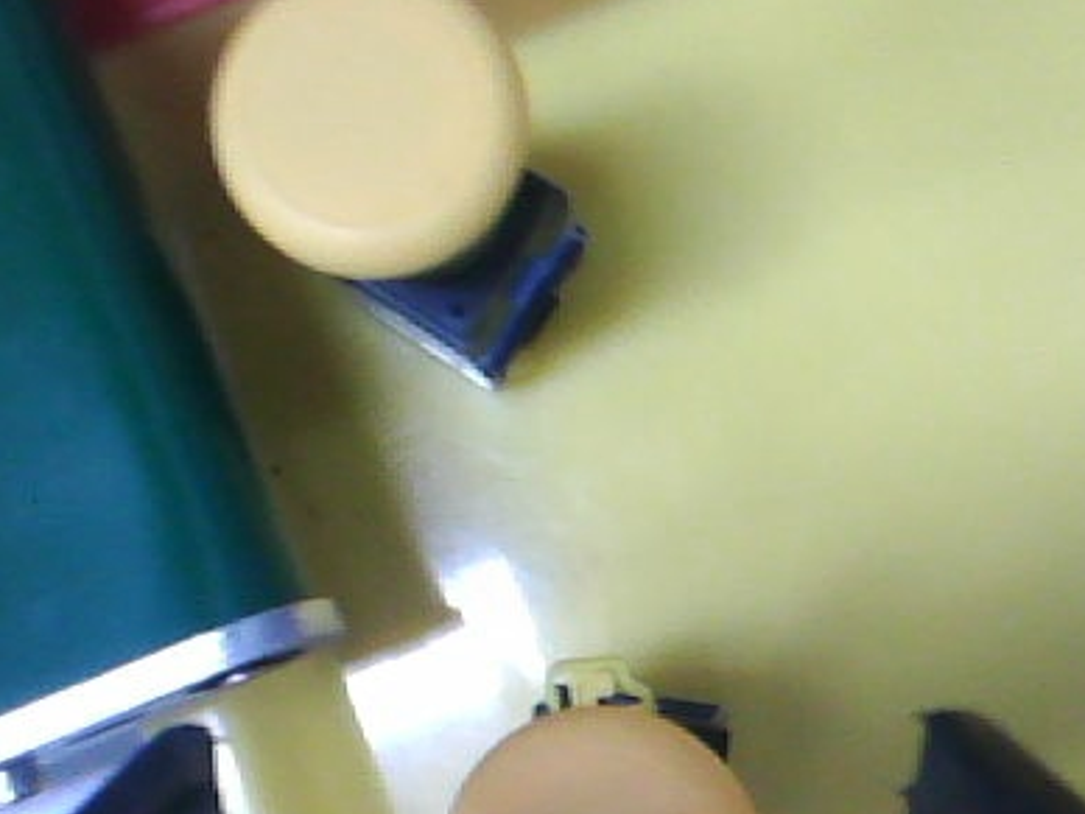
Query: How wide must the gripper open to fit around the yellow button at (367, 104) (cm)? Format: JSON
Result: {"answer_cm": 3.9}
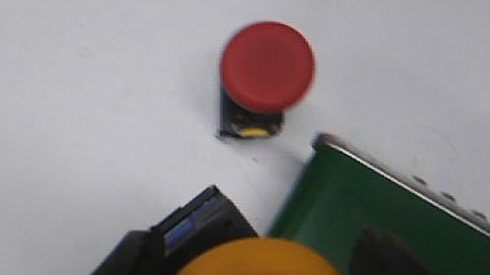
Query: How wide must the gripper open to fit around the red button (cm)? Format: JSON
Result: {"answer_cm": 3.6}
